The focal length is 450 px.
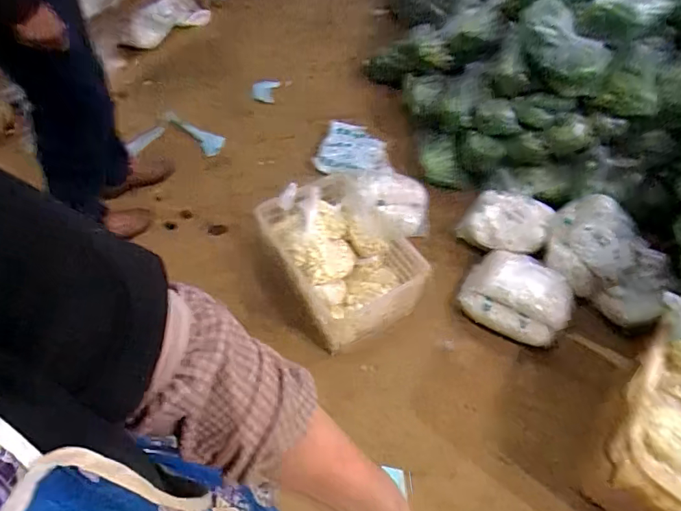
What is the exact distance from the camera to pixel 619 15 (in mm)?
1357

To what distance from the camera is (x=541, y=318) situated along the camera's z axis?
1.287m

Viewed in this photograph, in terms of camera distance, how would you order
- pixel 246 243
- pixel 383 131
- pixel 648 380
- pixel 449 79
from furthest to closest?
pixel 383 131 → pixel 449 79 → pixel 246 243 → pixel 648 380

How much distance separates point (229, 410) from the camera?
0.953 feet

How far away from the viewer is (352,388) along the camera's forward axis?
124.2cm

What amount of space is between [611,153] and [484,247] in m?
0.541

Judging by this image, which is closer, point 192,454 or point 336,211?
point 192,454

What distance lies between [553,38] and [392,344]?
1100 millimetres

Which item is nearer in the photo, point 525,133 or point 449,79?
point 525,133

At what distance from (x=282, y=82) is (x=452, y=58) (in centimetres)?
88.0

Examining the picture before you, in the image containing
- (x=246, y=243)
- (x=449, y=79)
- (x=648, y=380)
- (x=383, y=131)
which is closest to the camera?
(x=648, y=380)

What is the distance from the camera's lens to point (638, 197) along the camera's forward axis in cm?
152.6

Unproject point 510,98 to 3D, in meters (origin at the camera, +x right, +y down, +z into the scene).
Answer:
(0.586, -0.541, 1.539)

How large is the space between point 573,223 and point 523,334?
14.37 inches

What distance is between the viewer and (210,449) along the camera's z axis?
1.012 feet

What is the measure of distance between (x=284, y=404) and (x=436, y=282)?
117.5cm

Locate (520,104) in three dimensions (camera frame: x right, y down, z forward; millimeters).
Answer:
(618, -520, 1530)

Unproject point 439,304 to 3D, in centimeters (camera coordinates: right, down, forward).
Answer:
(30.8, 15.2, 138.5)

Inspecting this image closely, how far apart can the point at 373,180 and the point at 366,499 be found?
122.0 cm

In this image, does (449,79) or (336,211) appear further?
(449,79)

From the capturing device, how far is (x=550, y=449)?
116.7cm

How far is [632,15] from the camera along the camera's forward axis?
136.0 centimetres

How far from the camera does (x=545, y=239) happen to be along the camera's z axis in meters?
1.378
